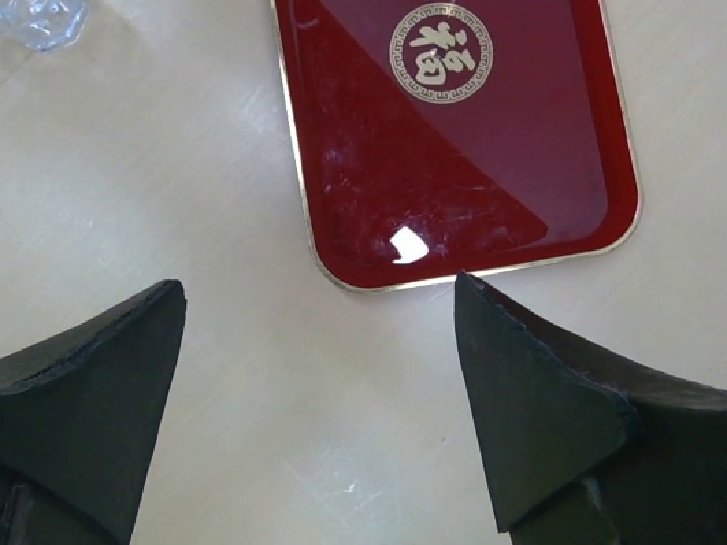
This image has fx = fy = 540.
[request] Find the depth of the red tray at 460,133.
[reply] approximately 28.7 cm
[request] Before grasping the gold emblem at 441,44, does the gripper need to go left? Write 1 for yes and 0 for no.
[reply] 0
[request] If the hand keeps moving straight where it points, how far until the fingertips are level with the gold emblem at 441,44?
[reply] approximately 17.7 cm
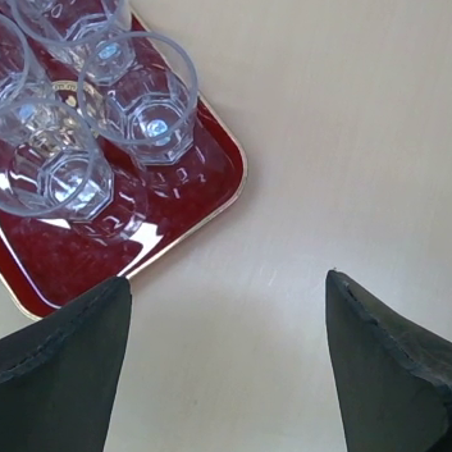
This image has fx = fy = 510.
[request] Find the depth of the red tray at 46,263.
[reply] approximately 31.8 cm
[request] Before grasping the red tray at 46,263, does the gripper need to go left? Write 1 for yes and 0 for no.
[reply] 1
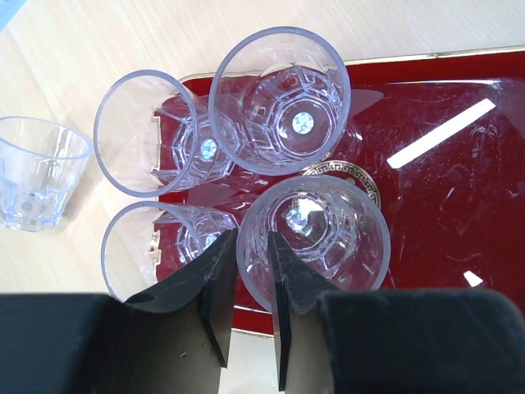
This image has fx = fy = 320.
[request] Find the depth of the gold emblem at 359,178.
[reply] approximately 19.6 cm
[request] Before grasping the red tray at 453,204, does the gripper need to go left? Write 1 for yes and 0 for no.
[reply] 0
